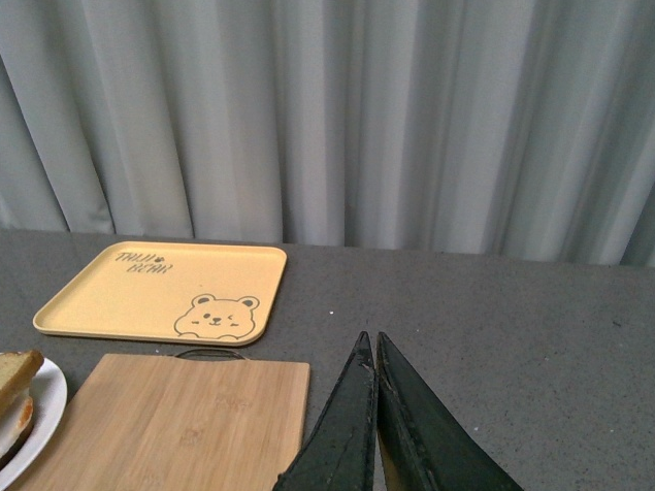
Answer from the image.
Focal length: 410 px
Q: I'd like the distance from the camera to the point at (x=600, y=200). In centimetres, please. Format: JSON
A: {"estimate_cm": 66.0}
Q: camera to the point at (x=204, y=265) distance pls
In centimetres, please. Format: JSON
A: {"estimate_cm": 66.6}
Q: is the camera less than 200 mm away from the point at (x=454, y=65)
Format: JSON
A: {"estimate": false}
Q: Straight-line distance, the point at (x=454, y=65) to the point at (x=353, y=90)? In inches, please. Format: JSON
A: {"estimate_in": 6.0}
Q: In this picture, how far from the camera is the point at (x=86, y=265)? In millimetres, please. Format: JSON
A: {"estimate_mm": 672}
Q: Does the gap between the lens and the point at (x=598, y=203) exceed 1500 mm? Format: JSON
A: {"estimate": false}
